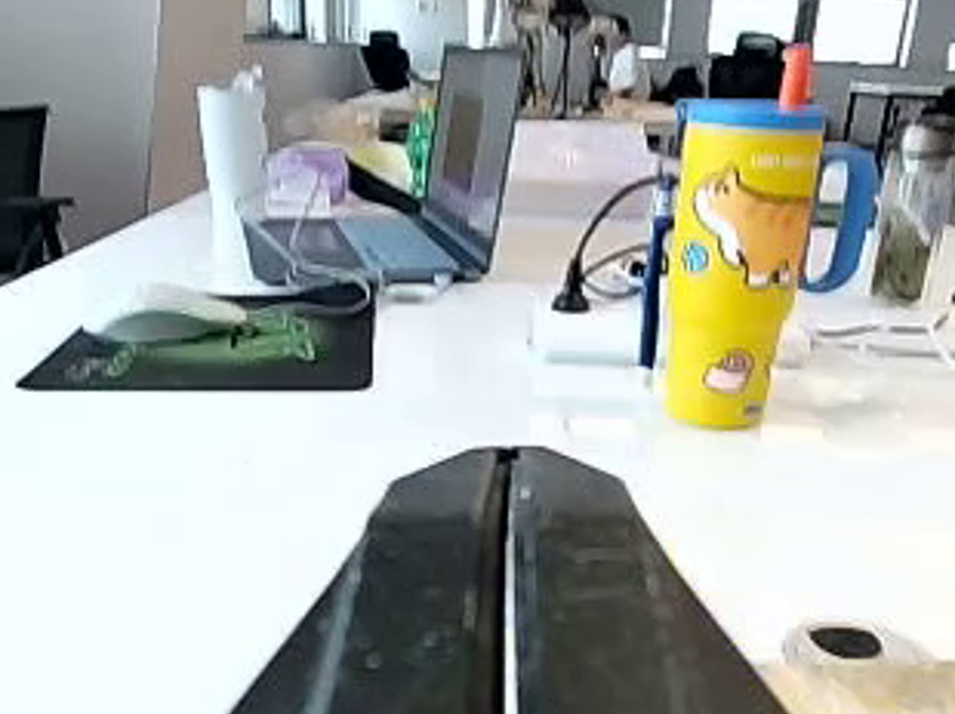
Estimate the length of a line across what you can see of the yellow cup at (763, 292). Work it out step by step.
Actual span ≈ 19.6 cm
Opposite edges: (747, 425), (785, 113)
Span in pixels = √((785 − 747)² + (425 − 113)²) = 314 px
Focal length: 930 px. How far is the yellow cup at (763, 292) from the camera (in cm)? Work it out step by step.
Distance from the camera = focal length × actual span ÷ span in pixels = 930 × 19.6 ÷ 314 = 58.1 cm
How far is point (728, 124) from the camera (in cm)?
55.6
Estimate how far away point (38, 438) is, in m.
0.56
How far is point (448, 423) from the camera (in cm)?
60.6
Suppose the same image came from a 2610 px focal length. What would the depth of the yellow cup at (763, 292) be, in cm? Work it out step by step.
Distance from the camera = focal length × actual span ÷ span in pixels = 2610 × 19.6 ÷ 314 = 162.9 cm
